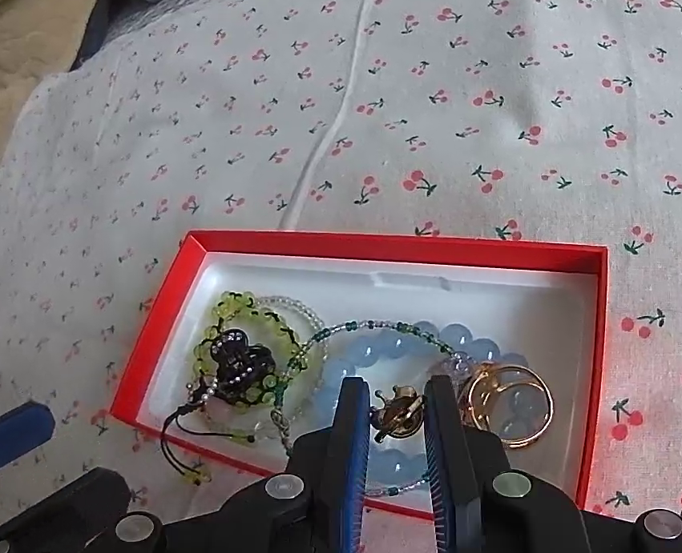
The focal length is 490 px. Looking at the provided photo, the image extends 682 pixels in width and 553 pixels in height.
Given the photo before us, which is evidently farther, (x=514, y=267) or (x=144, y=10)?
(x=144, y=10)

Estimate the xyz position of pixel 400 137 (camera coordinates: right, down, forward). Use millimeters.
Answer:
(33, -79, 272)

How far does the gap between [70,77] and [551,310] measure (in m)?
0.667

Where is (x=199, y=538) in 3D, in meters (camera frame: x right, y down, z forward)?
(-0.025, 0.044, 0.073)

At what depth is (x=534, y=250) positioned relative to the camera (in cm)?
15.3

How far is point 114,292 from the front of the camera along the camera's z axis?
309 mm

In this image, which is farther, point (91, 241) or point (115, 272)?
point (91, 241)

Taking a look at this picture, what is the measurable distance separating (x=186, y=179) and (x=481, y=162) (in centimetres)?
20.7

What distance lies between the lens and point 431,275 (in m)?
0.177

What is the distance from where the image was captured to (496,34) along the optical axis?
0.277m

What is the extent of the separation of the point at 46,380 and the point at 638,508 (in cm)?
33.8

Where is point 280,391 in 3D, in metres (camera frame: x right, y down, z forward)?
(-0.023, 0.043, 0.180)

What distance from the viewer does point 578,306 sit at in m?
0.149

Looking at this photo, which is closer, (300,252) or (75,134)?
(300,252)

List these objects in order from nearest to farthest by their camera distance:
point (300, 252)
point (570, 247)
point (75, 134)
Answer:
point (570, 247), point (300, 252), point (75, 134)

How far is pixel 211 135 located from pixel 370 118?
13.8cm

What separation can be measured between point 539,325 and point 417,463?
0.060 meters

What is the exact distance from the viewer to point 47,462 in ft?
0.816

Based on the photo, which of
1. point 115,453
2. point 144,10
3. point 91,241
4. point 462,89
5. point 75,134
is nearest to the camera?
point 115,453

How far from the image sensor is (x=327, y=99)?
1.080ft

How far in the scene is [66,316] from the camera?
316 mm

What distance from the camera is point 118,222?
0.350 meters

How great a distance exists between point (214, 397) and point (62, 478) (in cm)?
14.3
